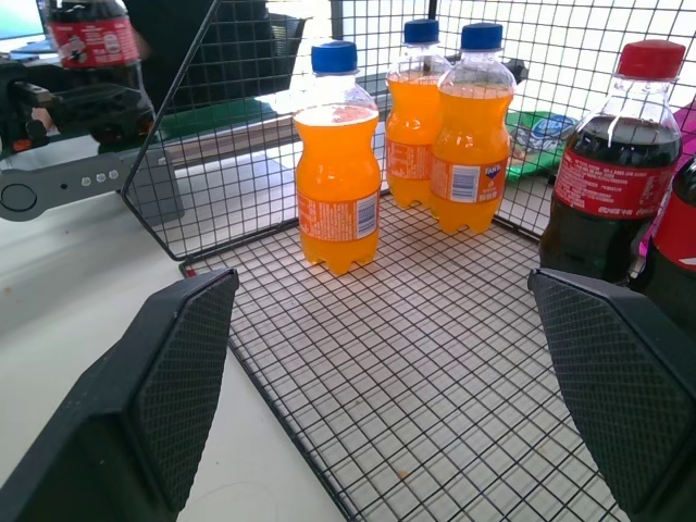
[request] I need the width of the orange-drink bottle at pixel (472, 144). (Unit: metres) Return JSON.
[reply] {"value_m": 0.050}
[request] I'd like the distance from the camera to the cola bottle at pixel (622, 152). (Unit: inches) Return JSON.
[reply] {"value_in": 9.4}
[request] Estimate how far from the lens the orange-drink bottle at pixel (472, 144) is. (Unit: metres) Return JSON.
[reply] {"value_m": 0.334}
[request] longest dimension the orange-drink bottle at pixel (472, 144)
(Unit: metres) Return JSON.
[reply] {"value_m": 0.152}
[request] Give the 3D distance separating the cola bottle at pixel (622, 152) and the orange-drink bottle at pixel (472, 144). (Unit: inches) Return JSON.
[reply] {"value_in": 4.5}
